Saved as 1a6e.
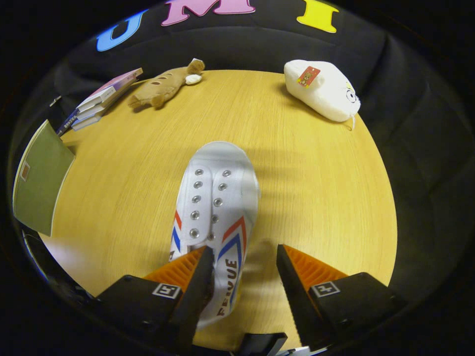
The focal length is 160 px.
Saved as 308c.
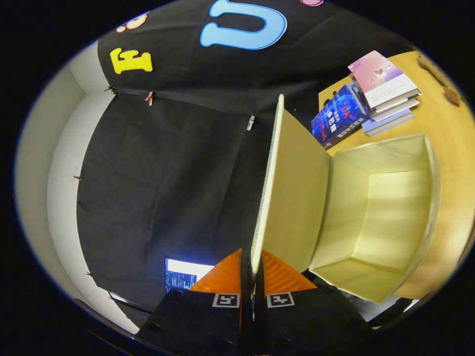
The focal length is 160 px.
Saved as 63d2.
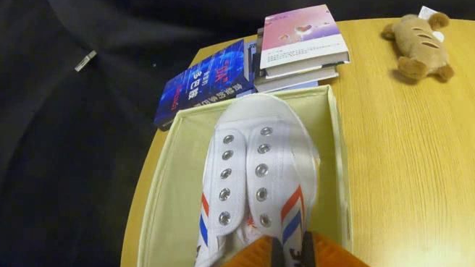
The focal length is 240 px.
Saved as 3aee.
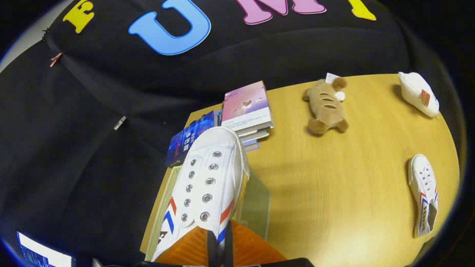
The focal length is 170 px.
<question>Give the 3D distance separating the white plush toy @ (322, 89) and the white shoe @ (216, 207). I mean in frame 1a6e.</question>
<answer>~11.7 in</answer>
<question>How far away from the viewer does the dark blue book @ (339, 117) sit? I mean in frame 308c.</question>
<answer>It's 16.2 in away.</answer>
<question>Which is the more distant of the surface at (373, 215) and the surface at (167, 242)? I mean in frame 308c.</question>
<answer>The surface at (167, 242) is the farther one.</answer>
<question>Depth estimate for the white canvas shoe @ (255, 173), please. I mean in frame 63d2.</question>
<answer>Somewhere near 6.1 in.</answer>
